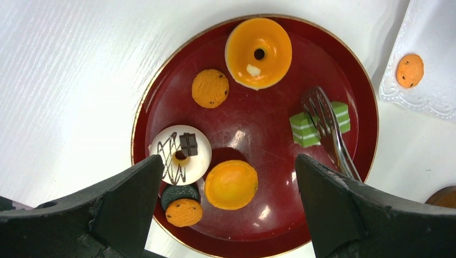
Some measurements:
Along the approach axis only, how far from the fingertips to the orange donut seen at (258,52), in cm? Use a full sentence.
Along the tool axis, the orange donut seen at (258,52) sits beyond the tool tip by 13 cm.

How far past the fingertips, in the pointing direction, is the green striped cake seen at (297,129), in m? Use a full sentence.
To be level with the green striped cake seen at (297,129), the gripper must still advance 0.10 m.

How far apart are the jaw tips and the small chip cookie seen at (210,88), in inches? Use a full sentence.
From the end effector fingertips to the small chip cookie seen at (210,88) it is 5 in.

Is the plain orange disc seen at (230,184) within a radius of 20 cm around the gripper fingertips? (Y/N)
Y

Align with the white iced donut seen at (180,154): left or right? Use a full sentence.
The white iced donut seen at (180,154) is positioned to the gripper's left.

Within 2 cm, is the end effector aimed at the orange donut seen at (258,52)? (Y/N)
N

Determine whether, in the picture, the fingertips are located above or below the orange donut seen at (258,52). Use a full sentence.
In the picture, the fingertips are below the orange donut seen at (258,52).

